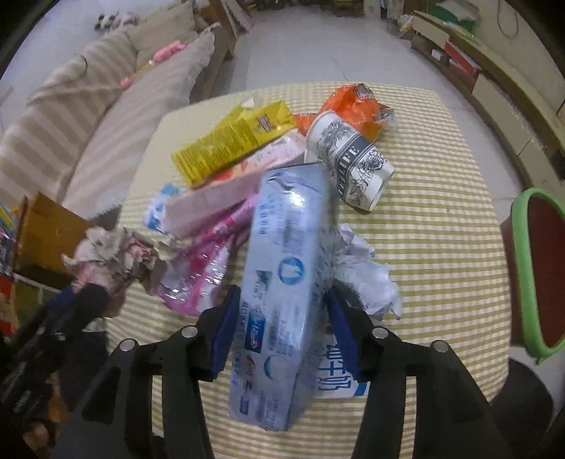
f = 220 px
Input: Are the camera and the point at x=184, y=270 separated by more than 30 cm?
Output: nope
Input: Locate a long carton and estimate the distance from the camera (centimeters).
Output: x=283, y=282, 10 cm
